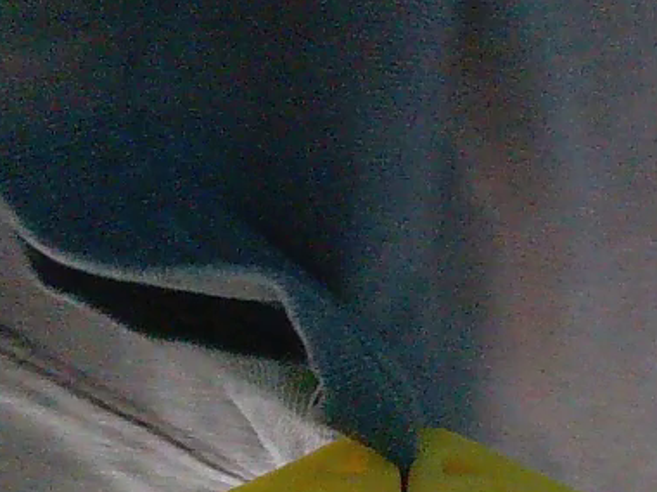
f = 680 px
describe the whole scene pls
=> A dark bluish cloth fills much of the upper left and narrows to a fold held between two yellow gripper tips at the bottom. Its pale edge curls up over a black shadowed gap, with a light, creased surface at the lower left. The right side is a blurry greyish-pink area, and the whole image is dim and noisy.
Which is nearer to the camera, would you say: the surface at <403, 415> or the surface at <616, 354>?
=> surface at <403, 415>
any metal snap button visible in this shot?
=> No, there's no metal snap button in view.
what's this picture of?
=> A grainy close-up of dark blue fabric bunched up and pinched between two yellow gripper fingers, over a pale grey surface.
